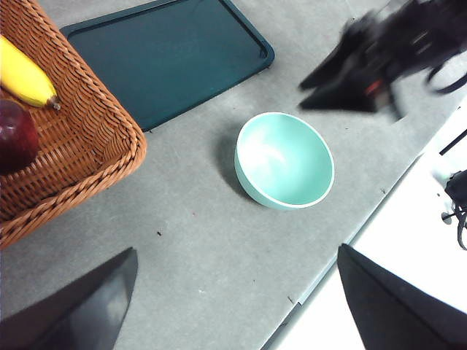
If the yellow banana were shoved to the right across the picture, would it head toward the edge or the middle? Answer: the middle
Is the plum's pixel x-coordinate less than half the image width? Answer: yes
Suppose the image were accidentally flipped left-to-right. On which side of centre would the plum then be, right or left? Answer: right
